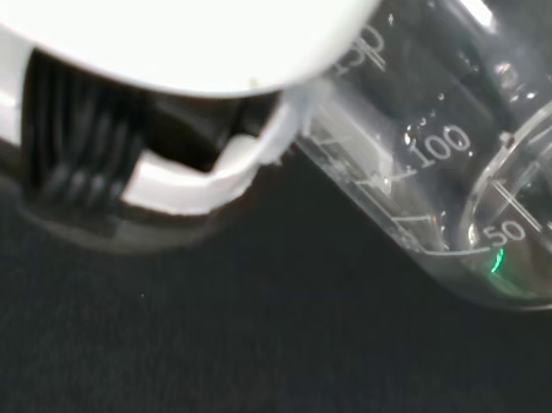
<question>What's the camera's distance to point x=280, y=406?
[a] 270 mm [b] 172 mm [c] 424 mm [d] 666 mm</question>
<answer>[a]</answer>
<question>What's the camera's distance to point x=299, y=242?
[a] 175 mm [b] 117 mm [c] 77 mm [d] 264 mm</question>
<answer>[d]</answer>
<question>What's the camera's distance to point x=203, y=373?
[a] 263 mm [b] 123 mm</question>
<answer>[a]</answer>
